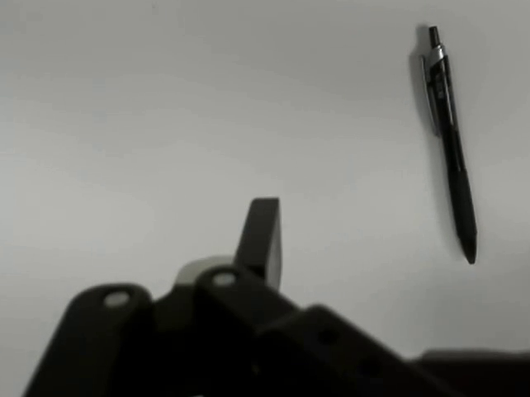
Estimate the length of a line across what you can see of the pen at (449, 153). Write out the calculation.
Actual span ≈ 14.0 cm
Opposite edges: (428, 27), (468, 262)
Span in the image = sqrt((468 - 428)^2 + (262 - 27)^2) = 238 px
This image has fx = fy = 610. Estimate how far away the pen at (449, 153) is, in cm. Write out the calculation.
Depth = focal length * actual span / span in the image = 610 * 14.0 / 238 = 35.9 cm
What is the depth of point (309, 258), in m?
0.383
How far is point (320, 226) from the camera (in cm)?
37.5
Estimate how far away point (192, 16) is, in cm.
34.7
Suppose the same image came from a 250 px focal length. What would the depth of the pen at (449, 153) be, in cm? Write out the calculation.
Depth = focal length * actual span / span in the image = 250 * 14.0 / 238 = 14.7 cm
